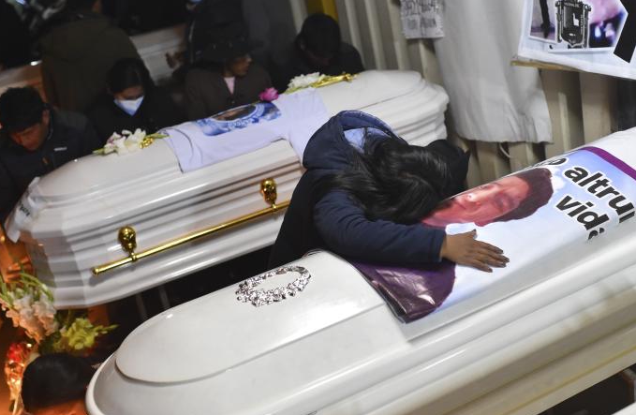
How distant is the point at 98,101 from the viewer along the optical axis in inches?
155

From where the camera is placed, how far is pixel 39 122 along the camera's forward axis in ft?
11.0

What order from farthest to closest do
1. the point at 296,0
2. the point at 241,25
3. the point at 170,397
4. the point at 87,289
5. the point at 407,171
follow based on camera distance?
the point at 296,0 → the point at 241,25 → the point at 87,289 → the point at 407,171 → the point at 170,397

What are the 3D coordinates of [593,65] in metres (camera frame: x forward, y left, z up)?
(2.43, -0.87, 0.45)

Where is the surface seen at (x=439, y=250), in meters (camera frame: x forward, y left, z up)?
(1.84, -0.29, -0.10)

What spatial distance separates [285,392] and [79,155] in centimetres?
213

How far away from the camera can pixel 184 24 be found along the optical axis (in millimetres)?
5535

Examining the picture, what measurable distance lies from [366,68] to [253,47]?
0.86 m

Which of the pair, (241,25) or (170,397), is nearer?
(170,397)

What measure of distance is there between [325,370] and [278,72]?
301 cm

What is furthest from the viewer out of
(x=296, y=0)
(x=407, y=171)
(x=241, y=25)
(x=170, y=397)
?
(x=296, y=0)

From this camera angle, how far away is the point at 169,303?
10.8 feet

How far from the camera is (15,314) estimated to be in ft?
9.79

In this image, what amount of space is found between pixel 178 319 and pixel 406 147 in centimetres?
75

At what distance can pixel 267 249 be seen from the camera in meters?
3.44

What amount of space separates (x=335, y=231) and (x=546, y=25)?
1.18 m

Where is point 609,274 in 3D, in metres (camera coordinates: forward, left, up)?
(1.94, -0.74, -0.17)

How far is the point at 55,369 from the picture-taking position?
203 cm

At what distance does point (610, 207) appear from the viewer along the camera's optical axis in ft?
6.35

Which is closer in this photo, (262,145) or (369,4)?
(262,145)

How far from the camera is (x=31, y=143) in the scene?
3.39 metres

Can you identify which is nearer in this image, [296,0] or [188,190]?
[188,190]

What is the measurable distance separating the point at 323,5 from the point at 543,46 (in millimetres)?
2301
